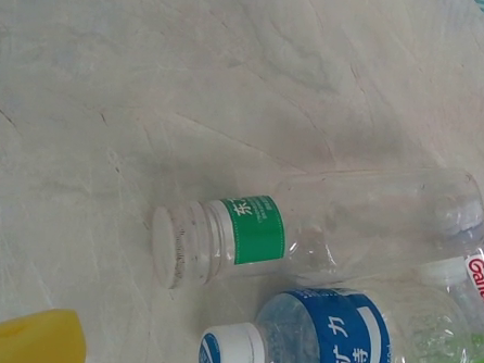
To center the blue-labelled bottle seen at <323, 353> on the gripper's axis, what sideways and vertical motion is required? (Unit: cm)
right by 1.4; down by 9.1
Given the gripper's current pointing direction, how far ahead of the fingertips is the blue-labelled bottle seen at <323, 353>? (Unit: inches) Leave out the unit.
2.9
